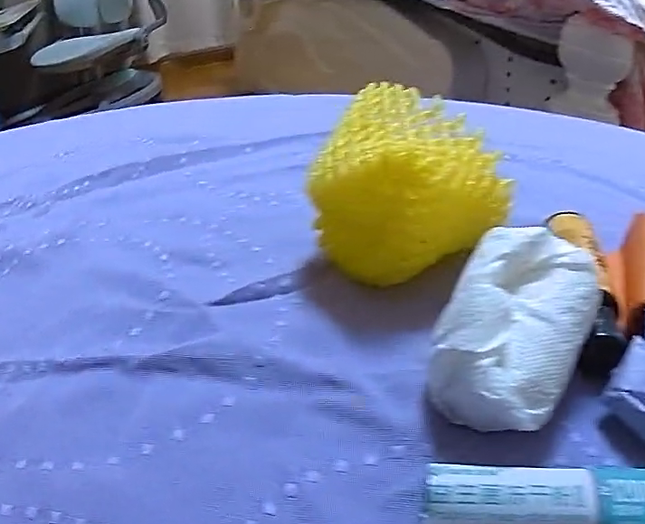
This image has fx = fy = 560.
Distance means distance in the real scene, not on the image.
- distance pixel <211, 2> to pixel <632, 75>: 244.9 cm
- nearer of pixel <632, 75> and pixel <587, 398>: Pixel <587, 398>
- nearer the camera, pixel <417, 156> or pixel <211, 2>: Pixel <417, 156>
